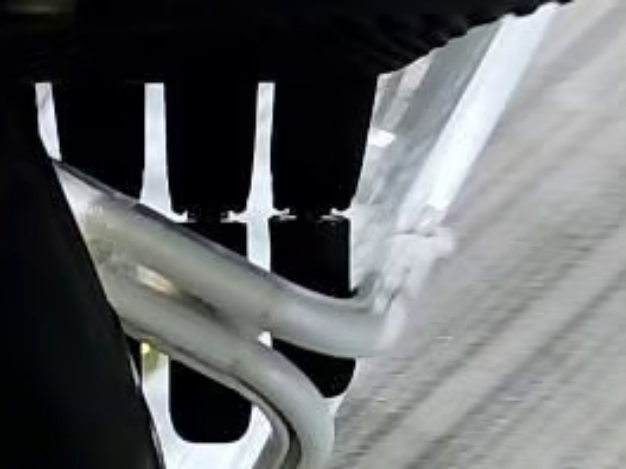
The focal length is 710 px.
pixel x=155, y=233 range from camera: 10.2cm
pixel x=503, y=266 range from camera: 70.5cm
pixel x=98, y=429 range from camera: 7.6cm
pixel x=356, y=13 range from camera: 6.6cm
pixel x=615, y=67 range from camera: 80.5cm
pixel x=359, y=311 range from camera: 12.5cm
